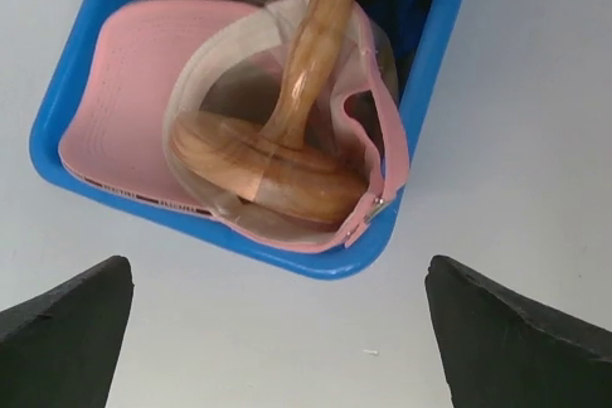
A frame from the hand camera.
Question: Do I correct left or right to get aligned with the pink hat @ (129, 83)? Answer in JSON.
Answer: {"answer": "left"}

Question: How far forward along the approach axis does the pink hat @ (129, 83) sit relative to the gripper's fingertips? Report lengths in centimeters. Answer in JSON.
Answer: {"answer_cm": 25.5}

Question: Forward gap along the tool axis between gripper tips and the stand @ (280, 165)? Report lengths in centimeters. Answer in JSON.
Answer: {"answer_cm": 13.6}

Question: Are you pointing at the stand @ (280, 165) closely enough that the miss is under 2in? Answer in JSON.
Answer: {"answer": false}

